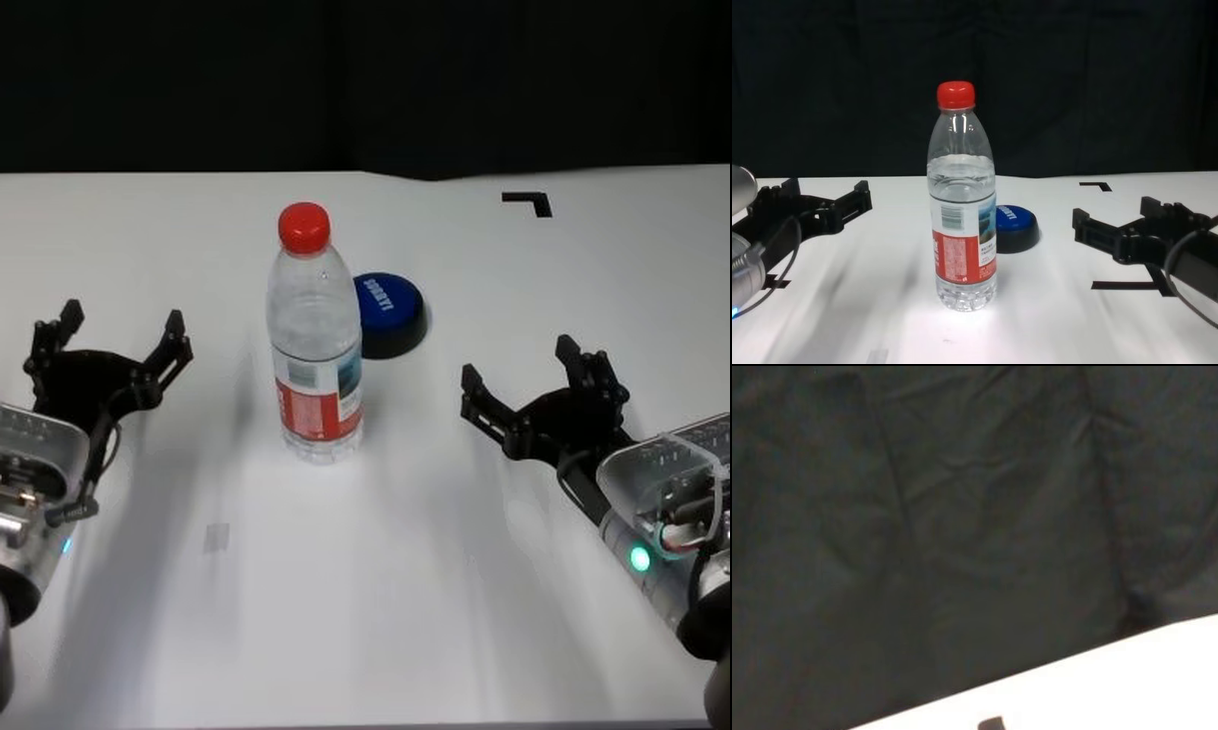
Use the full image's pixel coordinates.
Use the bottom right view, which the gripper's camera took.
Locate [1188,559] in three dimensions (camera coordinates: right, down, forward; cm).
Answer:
(18.1, 1.0, 55.2)

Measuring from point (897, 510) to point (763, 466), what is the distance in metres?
0.096

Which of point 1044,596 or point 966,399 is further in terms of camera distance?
point 1044,596

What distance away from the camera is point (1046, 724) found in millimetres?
442

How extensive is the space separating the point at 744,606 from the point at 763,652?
38 mm

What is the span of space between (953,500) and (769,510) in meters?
0.132

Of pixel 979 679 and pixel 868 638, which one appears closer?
pixel 868 638

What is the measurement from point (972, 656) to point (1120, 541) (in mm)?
160

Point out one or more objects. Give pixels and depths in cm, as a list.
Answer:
- dark curtain (948,485): 48.6 cm

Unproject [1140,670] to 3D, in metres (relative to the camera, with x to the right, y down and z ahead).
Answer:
(0.125, 0.093, 0.487)

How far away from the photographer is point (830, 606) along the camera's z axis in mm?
487

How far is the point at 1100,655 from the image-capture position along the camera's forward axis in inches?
21.09

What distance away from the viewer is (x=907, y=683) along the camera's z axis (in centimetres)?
52.0

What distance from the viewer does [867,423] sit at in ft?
1.504

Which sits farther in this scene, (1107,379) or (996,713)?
(1107,379)

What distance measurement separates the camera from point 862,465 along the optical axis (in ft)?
1.526

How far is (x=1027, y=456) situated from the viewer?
0.505 meters

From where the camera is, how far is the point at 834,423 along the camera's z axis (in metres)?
0.455
